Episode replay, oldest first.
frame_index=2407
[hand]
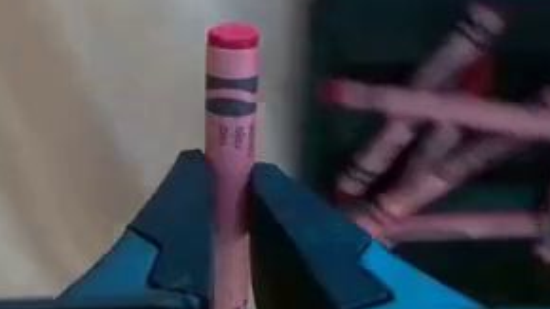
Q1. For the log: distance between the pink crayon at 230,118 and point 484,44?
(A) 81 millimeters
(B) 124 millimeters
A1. (B) 124 millimeters

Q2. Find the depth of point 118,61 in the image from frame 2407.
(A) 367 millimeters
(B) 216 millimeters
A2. (B) 216 millimeters

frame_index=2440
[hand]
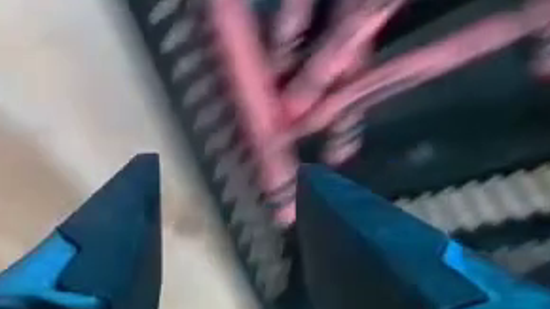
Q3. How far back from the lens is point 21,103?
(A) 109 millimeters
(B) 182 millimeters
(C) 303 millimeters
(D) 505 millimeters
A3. (B) 182 millimeters

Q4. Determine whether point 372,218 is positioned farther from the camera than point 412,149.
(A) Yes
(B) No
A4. (B) No

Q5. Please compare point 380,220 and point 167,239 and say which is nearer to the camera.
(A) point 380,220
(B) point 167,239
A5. (A) point 380,220

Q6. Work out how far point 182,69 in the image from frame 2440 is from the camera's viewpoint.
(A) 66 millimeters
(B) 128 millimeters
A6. (B) 128 millimeters

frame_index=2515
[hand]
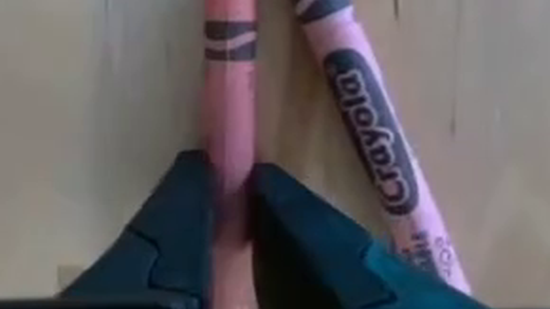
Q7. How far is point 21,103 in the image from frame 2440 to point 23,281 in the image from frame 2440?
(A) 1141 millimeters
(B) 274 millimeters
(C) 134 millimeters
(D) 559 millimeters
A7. (C) 134 millimeters

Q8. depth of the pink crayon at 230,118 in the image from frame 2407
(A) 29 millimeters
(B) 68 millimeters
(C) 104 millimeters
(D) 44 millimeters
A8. (C) 104 millimeters

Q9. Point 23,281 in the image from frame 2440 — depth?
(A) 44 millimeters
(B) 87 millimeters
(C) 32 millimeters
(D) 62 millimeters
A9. (D) 62 millimeters

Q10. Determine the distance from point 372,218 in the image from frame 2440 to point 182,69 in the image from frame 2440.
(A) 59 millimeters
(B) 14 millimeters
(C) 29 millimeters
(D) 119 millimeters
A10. (A) 59 millimeters

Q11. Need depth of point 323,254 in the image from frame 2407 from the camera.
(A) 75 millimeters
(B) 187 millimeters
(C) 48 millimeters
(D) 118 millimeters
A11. (A) 75 millimeters

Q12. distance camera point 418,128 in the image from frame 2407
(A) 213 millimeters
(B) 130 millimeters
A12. (A) 213 millimeters

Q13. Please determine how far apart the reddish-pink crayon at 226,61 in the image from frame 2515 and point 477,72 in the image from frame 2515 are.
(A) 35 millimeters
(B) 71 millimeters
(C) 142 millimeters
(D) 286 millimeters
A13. (A) 35 millimeters

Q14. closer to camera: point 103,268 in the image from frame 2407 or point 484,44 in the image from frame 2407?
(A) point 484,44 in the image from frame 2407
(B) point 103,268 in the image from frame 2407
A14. (B) point 103,268 in the image from frame 2407

